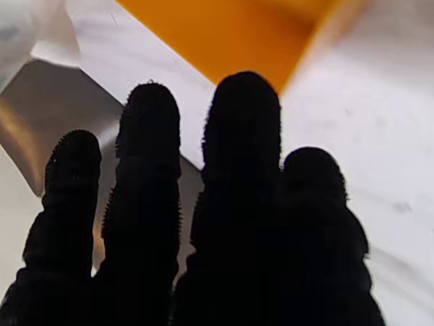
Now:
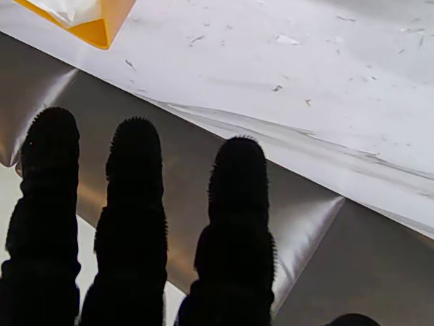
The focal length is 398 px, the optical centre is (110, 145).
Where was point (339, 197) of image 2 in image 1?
out of view
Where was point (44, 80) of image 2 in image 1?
[101, 121]
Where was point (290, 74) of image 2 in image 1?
out of view
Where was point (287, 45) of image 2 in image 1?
out of view
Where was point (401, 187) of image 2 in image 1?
out of view
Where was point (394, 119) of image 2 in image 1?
out of view
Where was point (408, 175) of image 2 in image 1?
out of view
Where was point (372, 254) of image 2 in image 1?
out of view
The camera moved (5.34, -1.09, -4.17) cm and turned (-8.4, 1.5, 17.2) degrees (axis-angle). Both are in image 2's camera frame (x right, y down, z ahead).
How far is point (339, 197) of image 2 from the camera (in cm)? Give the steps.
Same point in image 1: out of view, so can't triangulate
Depth ~ 45.3 cm
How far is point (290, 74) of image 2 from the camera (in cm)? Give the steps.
Same point in image 1: out of view, so can't triangulate
Depth ~ 26.8 cm
